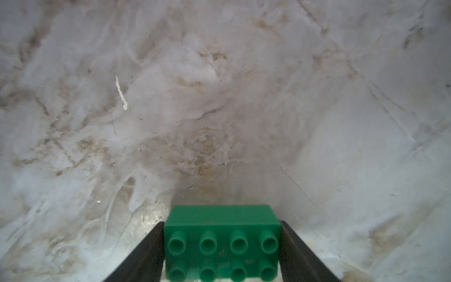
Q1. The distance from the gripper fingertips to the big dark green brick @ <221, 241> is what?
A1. about 11 millimeters

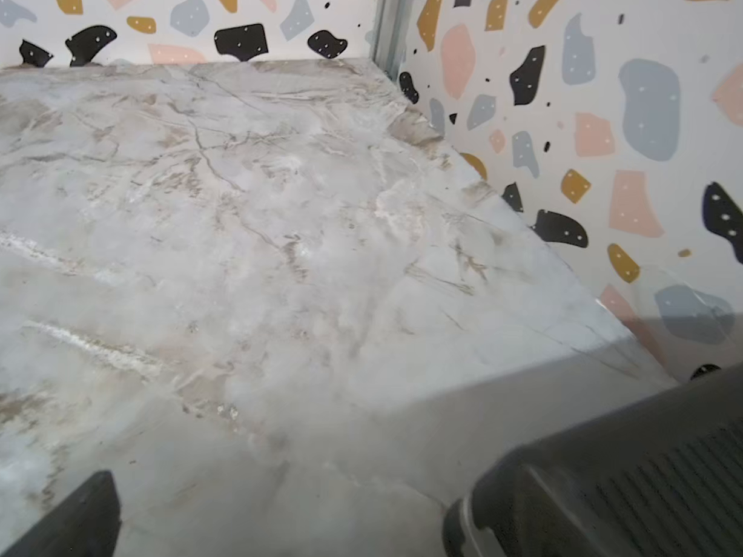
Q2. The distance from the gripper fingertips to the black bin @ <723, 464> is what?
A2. about 106 millimeters

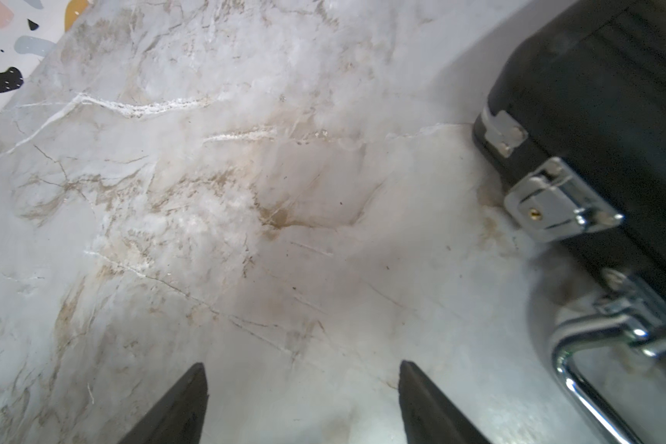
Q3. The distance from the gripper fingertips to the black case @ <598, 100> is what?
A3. about 125 millimeters

